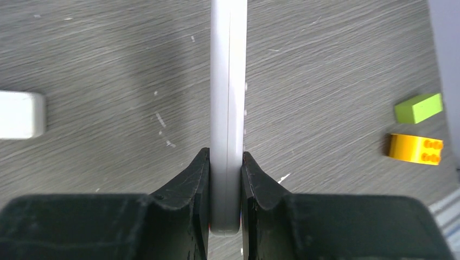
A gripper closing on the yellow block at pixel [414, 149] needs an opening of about 3.1 cm.
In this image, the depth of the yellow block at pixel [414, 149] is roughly 27.9 cm.
